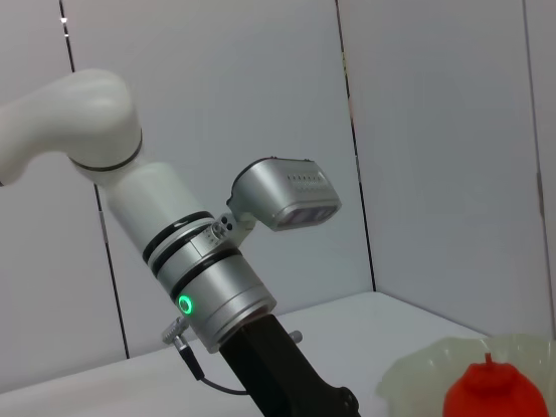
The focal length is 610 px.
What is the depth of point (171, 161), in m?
0.883
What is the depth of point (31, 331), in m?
0.822
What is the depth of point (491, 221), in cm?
72.5
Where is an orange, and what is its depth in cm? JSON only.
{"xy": [494, 400], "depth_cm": 49.9}
